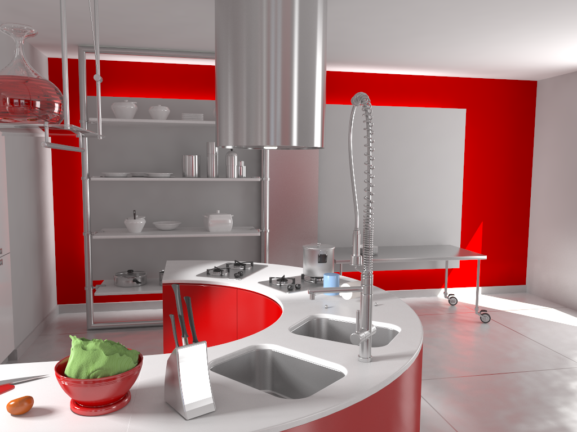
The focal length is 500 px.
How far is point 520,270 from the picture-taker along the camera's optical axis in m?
6.23

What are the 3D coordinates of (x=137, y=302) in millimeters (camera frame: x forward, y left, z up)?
(5338, 1610, -924)

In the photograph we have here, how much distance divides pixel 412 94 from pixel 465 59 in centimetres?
92

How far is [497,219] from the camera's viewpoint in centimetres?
610

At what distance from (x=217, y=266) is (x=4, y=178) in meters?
1.85

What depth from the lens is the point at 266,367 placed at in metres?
1.87

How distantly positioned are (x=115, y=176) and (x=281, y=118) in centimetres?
232

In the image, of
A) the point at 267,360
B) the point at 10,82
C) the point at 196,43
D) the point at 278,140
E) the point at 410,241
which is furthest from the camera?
the point at 410,241

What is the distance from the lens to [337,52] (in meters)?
4.61

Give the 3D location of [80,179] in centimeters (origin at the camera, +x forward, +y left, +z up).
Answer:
(512, 213, 38)

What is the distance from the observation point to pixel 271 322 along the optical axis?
2595mm

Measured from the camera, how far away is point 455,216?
566cm

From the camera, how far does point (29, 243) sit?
433cm

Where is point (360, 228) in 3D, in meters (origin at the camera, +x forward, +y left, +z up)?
(5.45, -0.78, -0.14)

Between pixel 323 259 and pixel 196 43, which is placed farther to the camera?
pixel 196 43

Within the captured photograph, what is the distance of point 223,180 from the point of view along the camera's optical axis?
179 inches

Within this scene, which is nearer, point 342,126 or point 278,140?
point 278,140

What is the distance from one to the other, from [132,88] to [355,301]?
3725mm

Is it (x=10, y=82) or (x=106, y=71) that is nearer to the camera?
(x=10, y=82)

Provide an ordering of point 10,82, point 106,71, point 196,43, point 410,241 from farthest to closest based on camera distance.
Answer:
point 410,241, point 106,71, point 196,43, point 10,82

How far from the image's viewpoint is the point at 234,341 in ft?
6.18

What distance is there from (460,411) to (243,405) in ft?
7.48

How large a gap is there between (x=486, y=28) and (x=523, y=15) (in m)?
0.36
